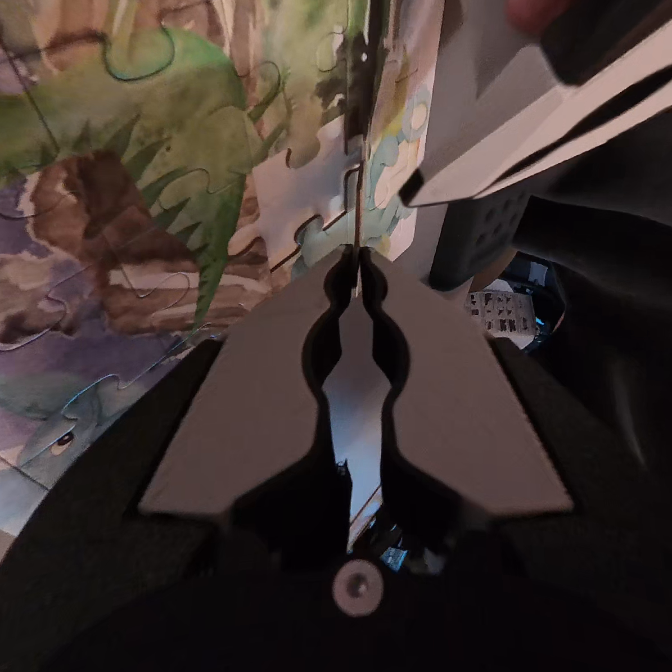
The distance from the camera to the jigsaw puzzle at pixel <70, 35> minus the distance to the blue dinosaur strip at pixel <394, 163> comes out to -11.9 cm.
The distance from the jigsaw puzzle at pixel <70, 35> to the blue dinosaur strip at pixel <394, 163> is 14.4 cm.
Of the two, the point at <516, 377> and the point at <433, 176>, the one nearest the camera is the point at <516, 377>.
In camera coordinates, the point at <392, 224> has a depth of 23.3 cm.
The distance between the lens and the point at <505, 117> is 10.4 cm.
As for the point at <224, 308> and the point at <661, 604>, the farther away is the point at <224, 308>.
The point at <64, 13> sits 8.0 cm from the camera.
